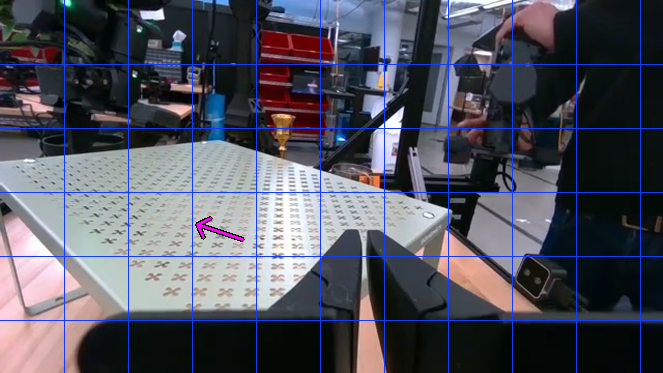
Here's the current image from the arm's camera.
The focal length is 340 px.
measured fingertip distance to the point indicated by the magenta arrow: 14.0 cm
